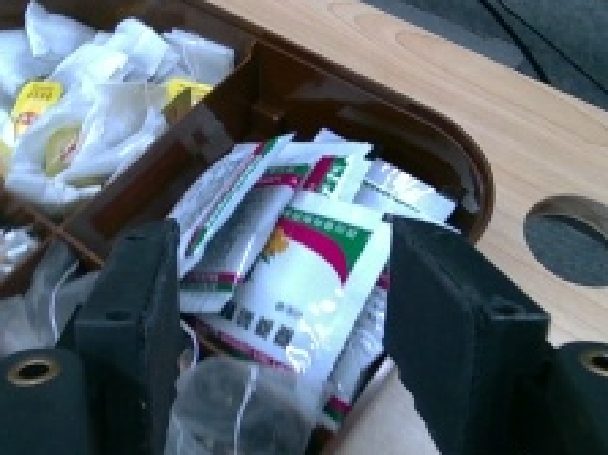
Prompt: Is the separation between the sachets at pixel [301, 265] and the camera under 0.14 m? True or false?
Response: false

